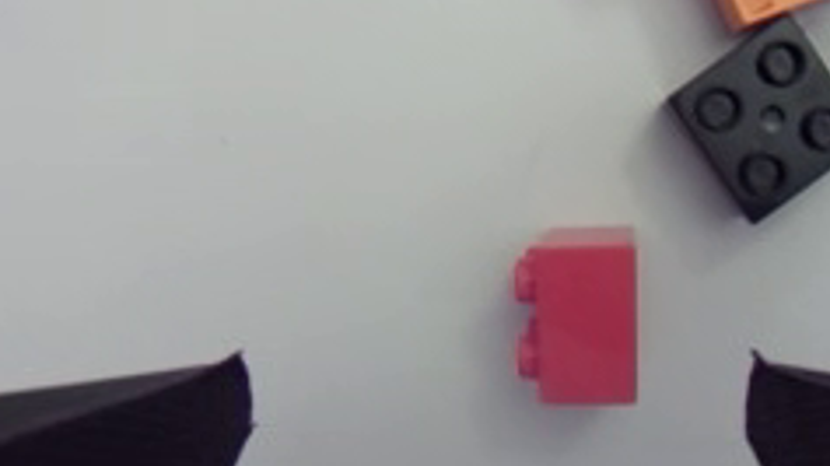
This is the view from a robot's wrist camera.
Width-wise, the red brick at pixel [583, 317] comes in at 0.021m.
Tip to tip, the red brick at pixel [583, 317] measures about 0.034m.
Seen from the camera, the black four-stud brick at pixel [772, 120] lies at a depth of 0.153m.
